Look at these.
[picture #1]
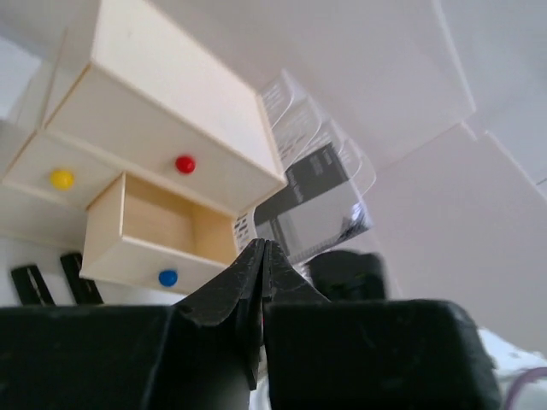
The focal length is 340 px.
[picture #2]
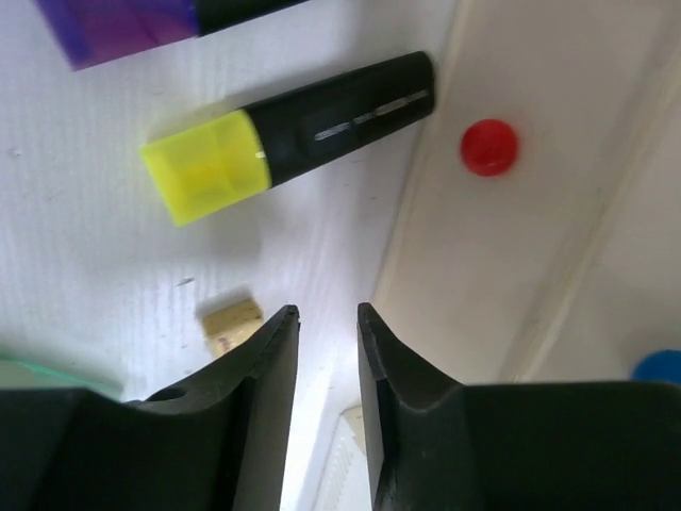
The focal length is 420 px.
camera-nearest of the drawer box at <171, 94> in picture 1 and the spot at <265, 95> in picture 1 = drawer box at <171, 94> in picture 1
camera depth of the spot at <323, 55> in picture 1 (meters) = 0.665
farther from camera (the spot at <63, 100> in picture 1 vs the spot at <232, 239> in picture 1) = spot at <232, 239> in picture 1
